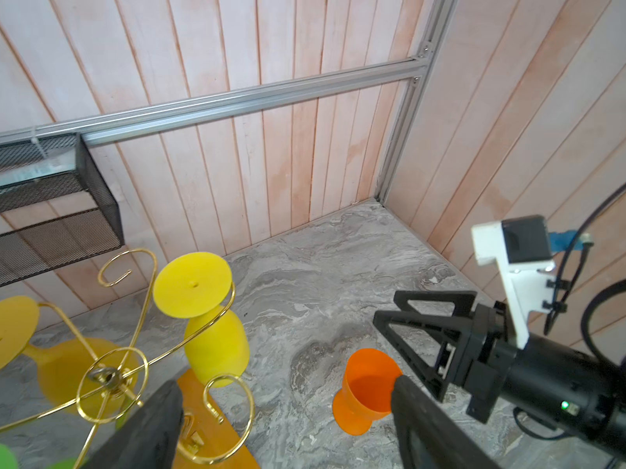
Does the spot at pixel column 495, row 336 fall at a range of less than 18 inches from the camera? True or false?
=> true
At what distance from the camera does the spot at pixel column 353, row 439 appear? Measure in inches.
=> 18.4 inches
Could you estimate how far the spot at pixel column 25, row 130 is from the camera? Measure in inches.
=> 13.0 inches
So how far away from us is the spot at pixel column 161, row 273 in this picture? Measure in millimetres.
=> 251 millimetres
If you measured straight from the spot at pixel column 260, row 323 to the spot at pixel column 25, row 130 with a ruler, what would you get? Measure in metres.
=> 0.499 metres
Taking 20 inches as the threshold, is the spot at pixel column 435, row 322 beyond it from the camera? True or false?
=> false
